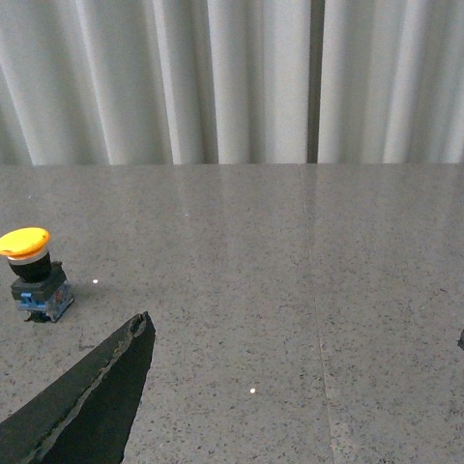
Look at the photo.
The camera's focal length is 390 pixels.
Looking down the gripper's axis, how far ahead of the tips is the yellow cap? Round it.
=> 0.18m from the fingertips.
How far laterally do the gripper fingers have to travel to be aligned with the yellow cap? Round it.
=> 0.20m left.
